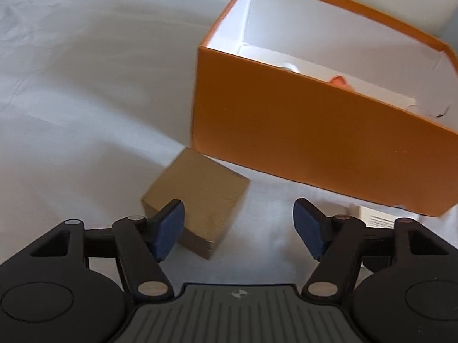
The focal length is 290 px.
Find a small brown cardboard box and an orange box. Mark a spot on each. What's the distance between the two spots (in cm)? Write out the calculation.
Small brown cardboard box: pixel (210, 191), depth ≈ 19.9 cm
Orange box: pixel (412, 138), depth ≈ 19.5 cm
Gap across the image ≈ 15.8 cm
Depth gap = 19.9 - 19.5 = 0.4 cm
Distance = sqrt(gap across the image^2 + depth gap^2) = sqrt(15.8^2 + 0.4^2) = 15.8 cm
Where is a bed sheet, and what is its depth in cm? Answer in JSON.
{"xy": [62, 62], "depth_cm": 31.9}
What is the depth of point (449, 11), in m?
0.59
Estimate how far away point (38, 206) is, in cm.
19.5
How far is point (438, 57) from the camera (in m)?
0.33
